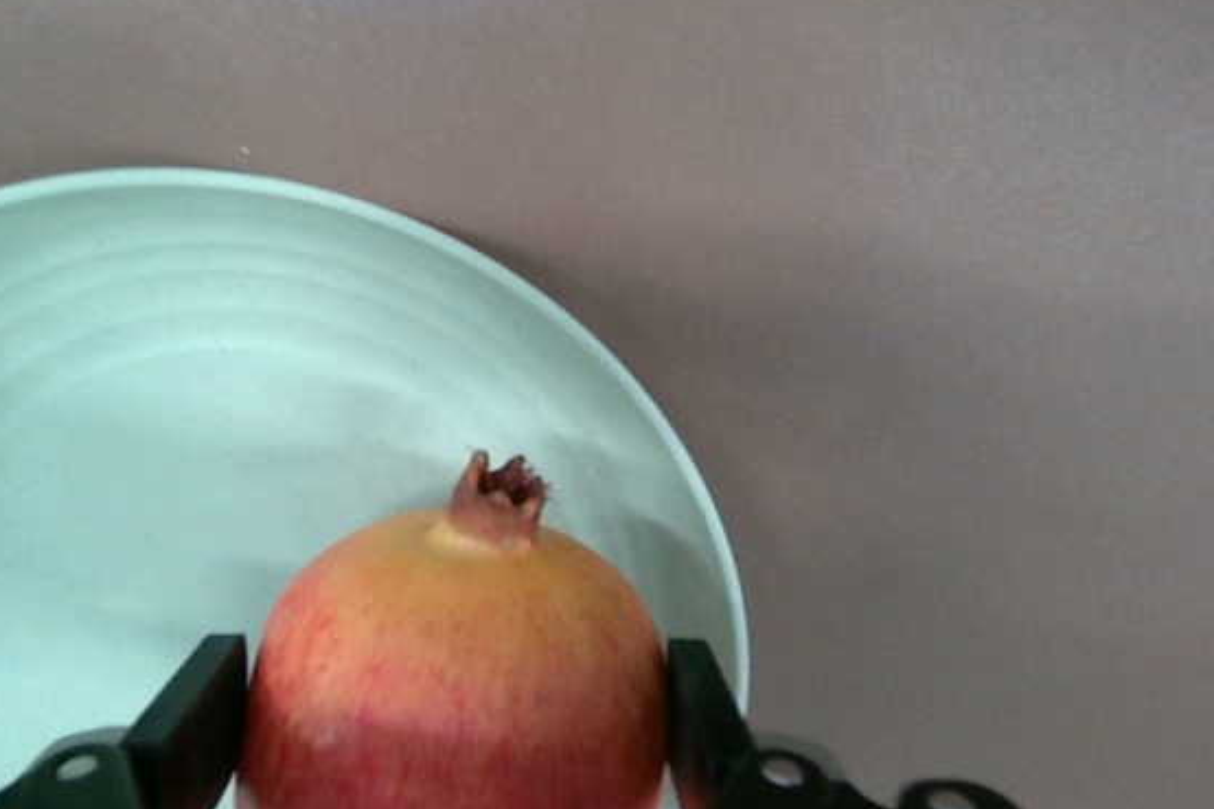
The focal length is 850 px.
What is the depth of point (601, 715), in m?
0.127
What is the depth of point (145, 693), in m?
0.203
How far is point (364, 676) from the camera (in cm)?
12.4
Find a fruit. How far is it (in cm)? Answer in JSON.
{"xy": [456, 724], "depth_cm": 12.0}
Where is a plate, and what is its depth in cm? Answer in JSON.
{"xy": [110, 395], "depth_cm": 18.2}
